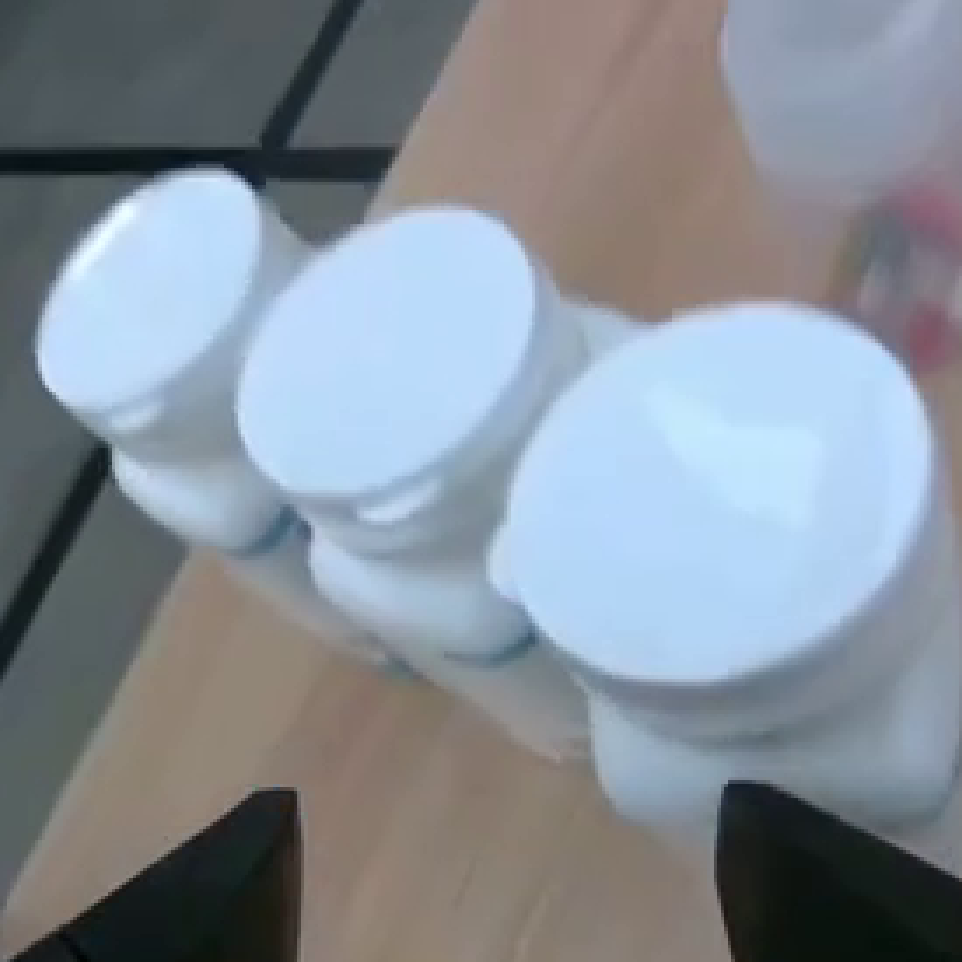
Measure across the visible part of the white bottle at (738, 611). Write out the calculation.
Physical size ≈ 3.6 cm
Endpoints: (555, 643), (959, 574)
Size in pixels = √((959 − 555)² + (643 − 574)²) = 410 px
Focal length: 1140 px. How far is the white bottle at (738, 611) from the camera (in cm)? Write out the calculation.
Depth = focal length × physical size / size in pixels = 1140 × 3.6 / 410 = 10.0 cm
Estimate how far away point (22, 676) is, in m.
1.825
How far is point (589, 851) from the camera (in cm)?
17.6
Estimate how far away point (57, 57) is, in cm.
249.1
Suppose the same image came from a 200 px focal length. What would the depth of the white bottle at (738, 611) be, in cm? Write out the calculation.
Depth = focal length × physical size / size in pixels = 200 × 3.6 / 410 = 1.8 cm
